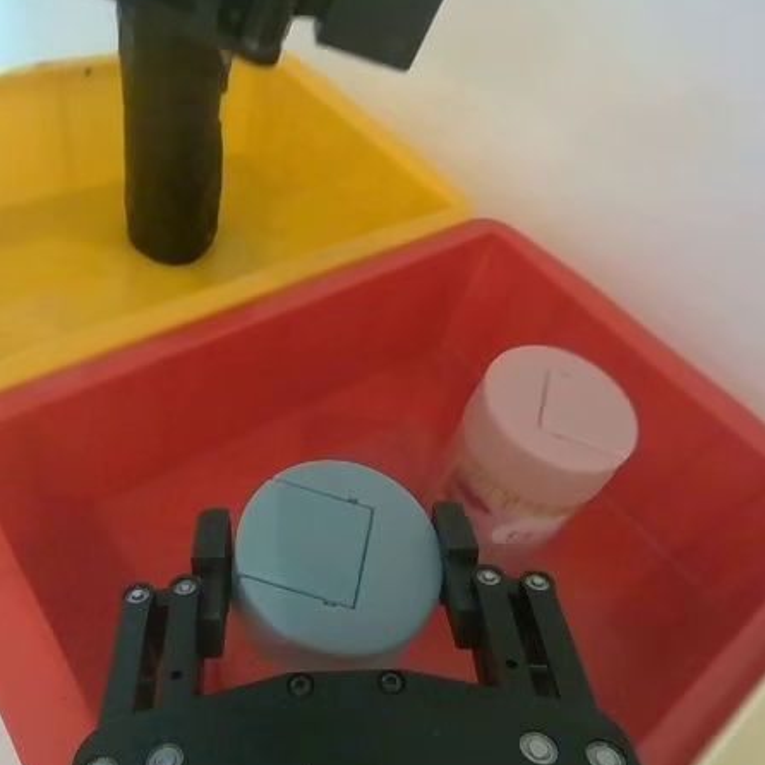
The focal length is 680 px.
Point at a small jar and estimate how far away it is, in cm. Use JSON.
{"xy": [549, 429], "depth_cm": 20.3}
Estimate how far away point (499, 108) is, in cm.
32.6
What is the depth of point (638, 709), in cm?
23.3
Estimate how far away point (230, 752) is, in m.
0.101
